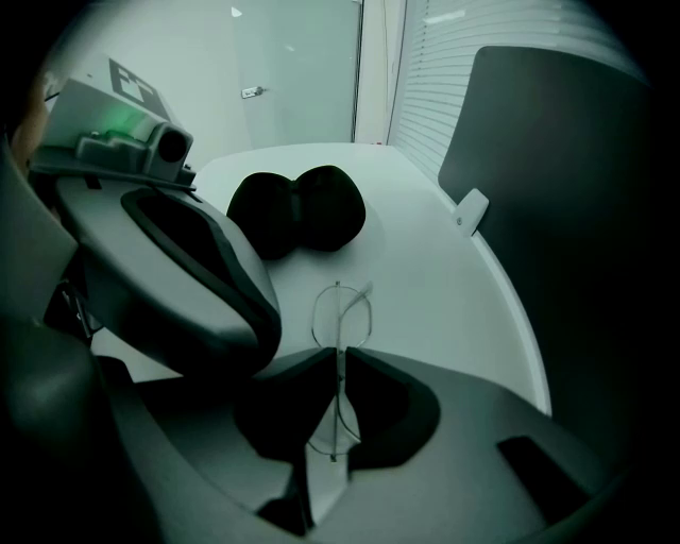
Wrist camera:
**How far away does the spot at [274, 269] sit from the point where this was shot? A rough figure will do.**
about 15cm

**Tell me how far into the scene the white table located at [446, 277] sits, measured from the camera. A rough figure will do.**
about 15cm

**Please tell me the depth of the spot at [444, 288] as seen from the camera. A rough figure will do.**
about 14cm

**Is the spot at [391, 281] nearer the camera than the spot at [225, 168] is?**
yes

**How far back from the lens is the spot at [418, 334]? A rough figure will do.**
about 12cm

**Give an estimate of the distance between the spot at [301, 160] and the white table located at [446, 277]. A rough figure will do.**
about 36cm

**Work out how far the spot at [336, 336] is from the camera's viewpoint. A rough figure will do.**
about 12cm

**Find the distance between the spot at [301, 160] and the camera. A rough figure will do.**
about 31cm

